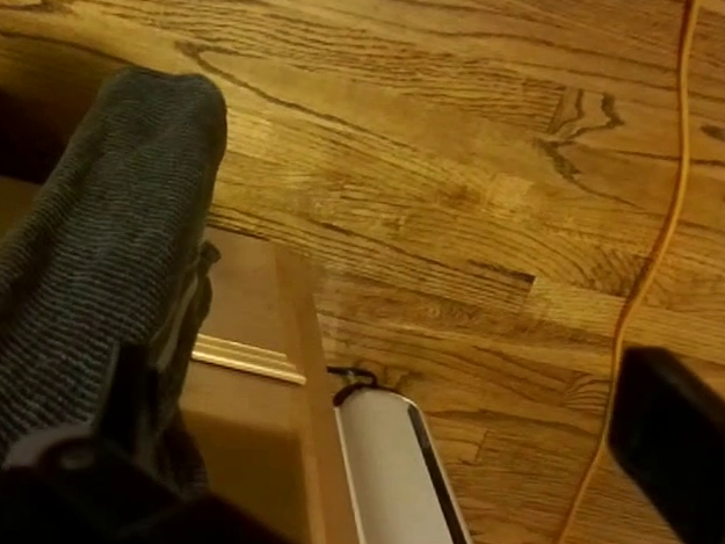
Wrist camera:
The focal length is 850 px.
Operator: Please report the distance between the lens and the white appliance @ (398, 471).
Robot: 92.5 centimetres
Operator: the depth at the wooden floor @ (468, 182)?
Robot: 107.1 centimetres
Operator: Say the depth of the spot at (217, 14).
Robot: 95.9 centimetres
Operator: For the log: distance between the spot at (481, 230) and the wooden floor @ (468, 182)?
Robot: 6.5 centimetres
Operator: How distant is the white appliance @ (398, 471) from the spot at (514, 226)?
Robot: 35.4 centimetres
Operator: From where this photo was taken, how far away is the spot at (481, 230)?
Robot: 109.6 centimetres
Operator: How far into the scene is the spot at (514, 226), counting from the camera?
Robot: 110.1 centimetres
